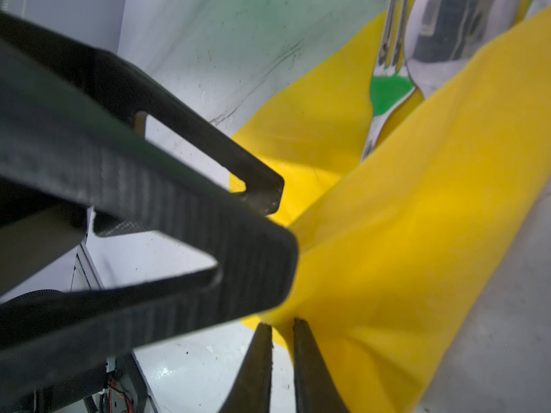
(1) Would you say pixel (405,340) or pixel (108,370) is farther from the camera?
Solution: Pixel (108,370).
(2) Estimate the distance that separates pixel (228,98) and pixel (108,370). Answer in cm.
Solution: Approximately 33.8 centimetres.
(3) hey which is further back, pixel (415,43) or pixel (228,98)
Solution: Pixel (228,98).
